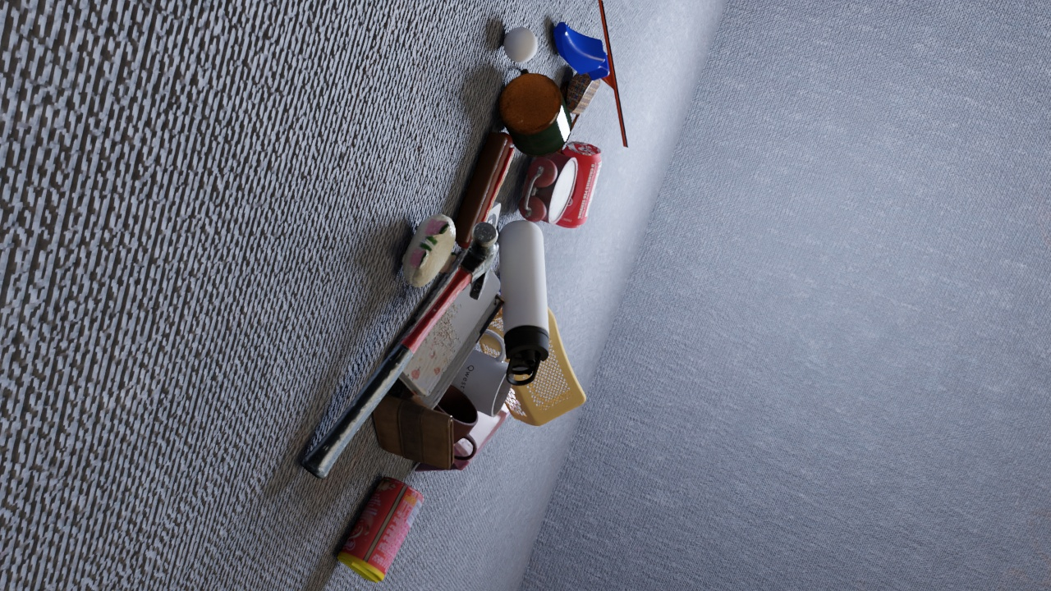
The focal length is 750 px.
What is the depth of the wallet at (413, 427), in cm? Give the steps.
Edges: (372, 416), (453, 446)
Physical size across the view ≈ 10.8 cm
Apparent size = √((453 - 372)² + (446 - 416)²) = 86 px
Distance from the camera = focal length · physical size / apparent size = 750 · 10.8 / 86 = 94.2 cm
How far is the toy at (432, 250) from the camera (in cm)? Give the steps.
Edges: (447, 216), (410, 285)
Physical size across the view ≈ 8.8 cm
Apparent size = √((447 - 410)² + (285 - 216)²) = 78 px
Distance from the camera = focal length · physical size / apparent size = 750 · 8.8 / 78 = 84.6 cm
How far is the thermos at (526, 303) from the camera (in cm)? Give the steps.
Edges: (519, 219), (529, 383)
Physical size across the view ≈ 24.0 cm
Apparent size = √((529 - 519)² + (383 - 219)²) = 164 px
Distance from the camera = focal length · physical size / apparent size = 750 · 24.0 / 164 = 109.8 cm
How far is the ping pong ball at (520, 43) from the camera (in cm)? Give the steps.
Edges: (520, 27), (520, 63)
Physical size across the view ≈ 4.3 cm
Apparent size = 63 - 27 = 36 px
Distance from the camera = focal length · physical size / apparent size = 750 · 4.3 / 36 = 89.6 cm
